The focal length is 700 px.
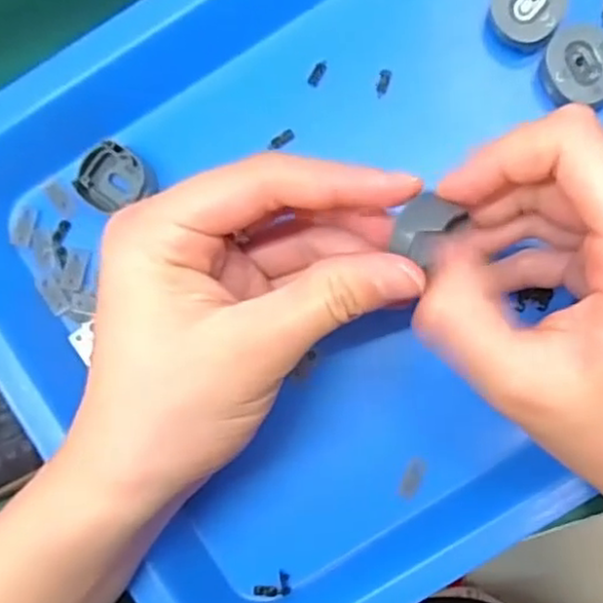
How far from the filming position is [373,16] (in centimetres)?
27.2

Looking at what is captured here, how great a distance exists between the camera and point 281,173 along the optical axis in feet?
0.642

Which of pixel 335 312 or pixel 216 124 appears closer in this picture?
pixel 335 312

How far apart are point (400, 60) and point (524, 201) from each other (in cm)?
9.6

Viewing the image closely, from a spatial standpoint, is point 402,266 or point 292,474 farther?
point 292,474

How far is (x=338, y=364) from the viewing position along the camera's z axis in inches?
10.50

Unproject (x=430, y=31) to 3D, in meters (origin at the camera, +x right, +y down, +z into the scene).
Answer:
(0.050, -0.100, 0.268)

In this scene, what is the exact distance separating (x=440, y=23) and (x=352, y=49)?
34 millimetres

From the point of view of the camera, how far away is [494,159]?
7.30 inches

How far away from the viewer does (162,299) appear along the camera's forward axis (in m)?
0.199

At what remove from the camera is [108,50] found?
0.270 metres

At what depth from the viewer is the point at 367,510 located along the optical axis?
266 mm

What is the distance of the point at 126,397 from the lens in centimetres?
19.9

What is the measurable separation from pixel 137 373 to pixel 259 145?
0.114 meters

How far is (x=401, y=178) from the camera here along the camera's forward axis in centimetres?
19.5

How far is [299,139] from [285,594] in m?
0.175

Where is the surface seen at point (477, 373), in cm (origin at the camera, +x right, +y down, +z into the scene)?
(4.9, 2.0, 18.7)

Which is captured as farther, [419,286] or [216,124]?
[216,124]

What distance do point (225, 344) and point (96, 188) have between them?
0.383 feet

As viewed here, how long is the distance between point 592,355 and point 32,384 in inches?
7.62

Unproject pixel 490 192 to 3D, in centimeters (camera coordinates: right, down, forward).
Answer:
(5.3, -3.0, 19.3)
